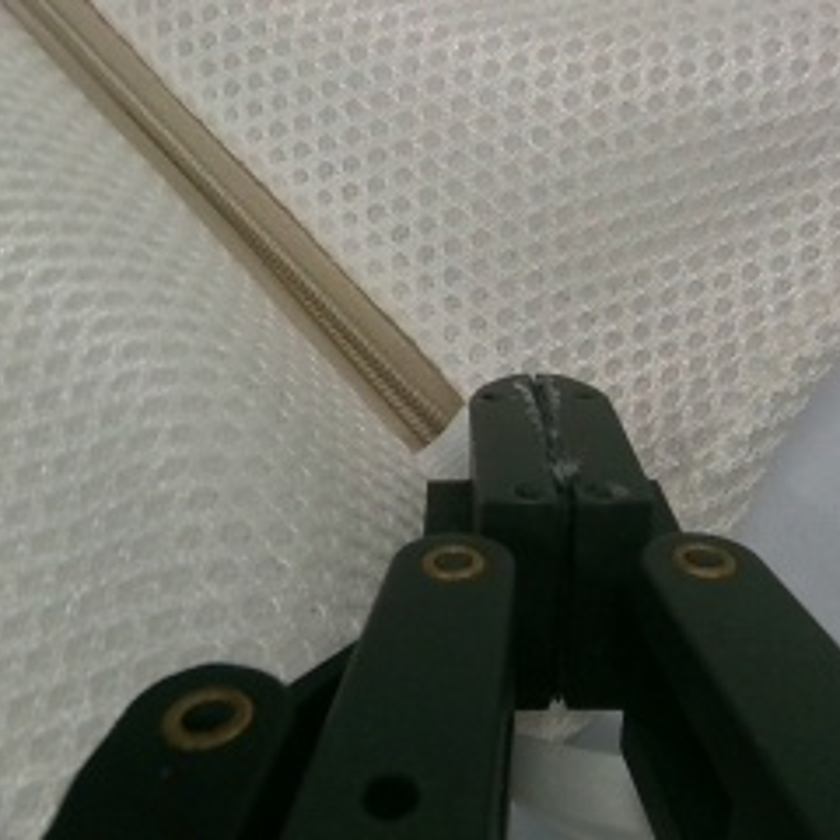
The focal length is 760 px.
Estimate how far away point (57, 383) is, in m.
0.10
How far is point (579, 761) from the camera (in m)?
0.09
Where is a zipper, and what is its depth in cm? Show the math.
Position in the image: (222, 194)
Endpoints: (213, 225), (260, 182)
Size in the image = sqrt((260 - 213)**2 + (225 - 182)**2) = 64 px
True size ~ 1.1 cm
Distance from the camera = focal length * true size / size in the image = 760 * 1.1 / 64 = 13.1 cm
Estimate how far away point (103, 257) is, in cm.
11.5
